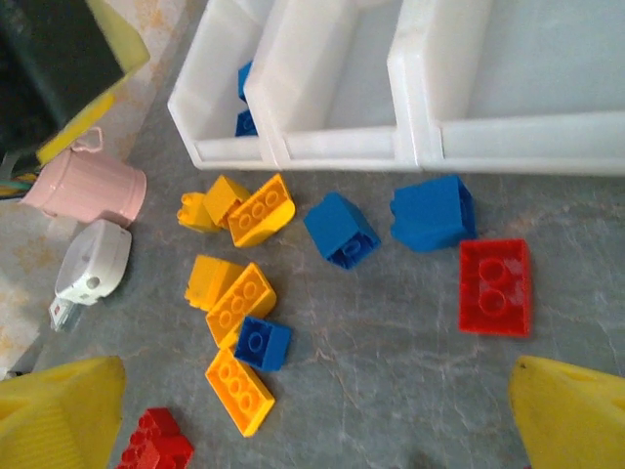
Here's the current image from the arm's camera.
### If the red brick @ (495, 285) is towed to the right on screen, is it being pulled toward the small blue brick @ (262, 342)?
No.

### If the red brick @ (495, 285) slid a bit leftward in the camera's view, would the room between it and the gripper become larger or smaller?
Smaller.

